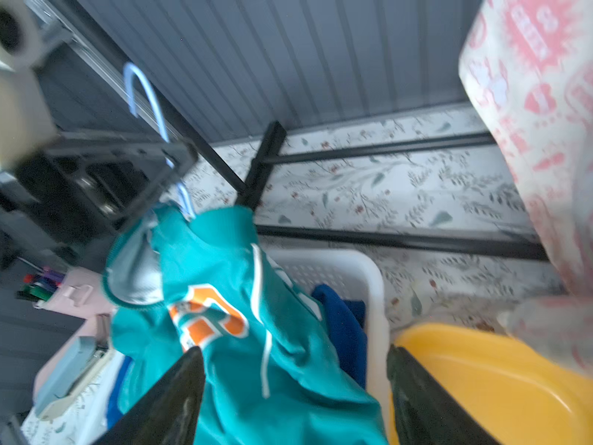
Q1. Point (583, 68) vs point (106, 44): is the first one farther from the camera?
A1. no

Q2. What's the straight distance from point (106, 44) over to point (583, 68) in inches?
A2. 20

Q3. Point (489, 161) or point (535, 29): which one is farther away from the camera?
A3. point (489, 161)

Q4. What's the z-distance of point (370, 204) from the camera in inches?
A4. 16

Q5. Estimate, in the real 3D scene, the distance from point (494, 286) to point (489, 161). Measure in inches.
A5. 7

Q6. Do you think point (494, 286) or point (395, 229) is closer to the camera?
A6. point (494, 286)

